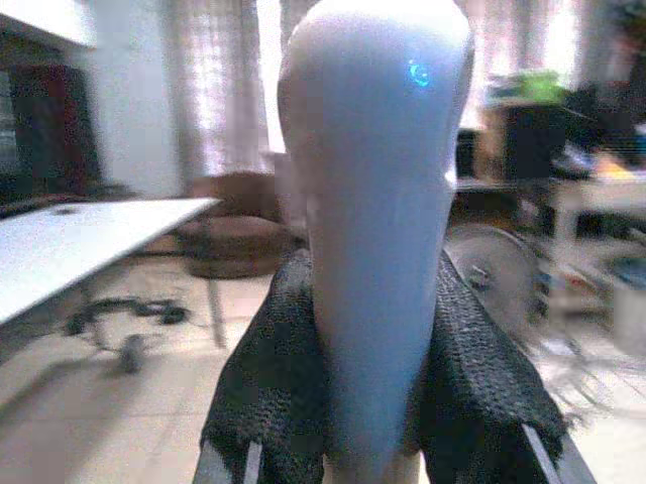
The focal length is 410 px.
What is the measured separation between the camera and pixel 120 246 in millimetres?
925

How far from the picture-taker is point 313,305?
64mm

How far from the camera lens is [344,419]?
0.216ft

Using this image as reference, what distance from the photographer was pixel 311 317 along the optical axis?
2.55 inches

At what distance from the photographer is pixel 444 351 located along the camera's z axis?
2.48 inches

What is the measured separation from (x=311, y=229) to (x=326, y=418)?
32mm

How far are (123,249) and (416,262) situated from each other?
969 millimetres

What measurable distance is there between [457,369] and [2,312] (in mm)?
762

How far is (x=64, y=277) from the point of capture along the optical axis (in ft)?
2.521

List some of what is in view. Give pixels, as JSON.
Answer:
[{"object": "broom handle", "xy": [374, 203]}]

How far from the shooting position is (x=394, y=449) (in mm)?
68

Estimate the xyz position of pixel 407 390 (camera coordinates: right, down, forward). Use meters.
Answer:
(0.012, 0.023, 0.064)

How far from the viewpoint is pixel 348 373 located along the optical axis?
2.45 inches

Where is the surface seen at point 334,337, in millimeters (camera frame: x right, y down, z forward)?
(1, 14, 61)
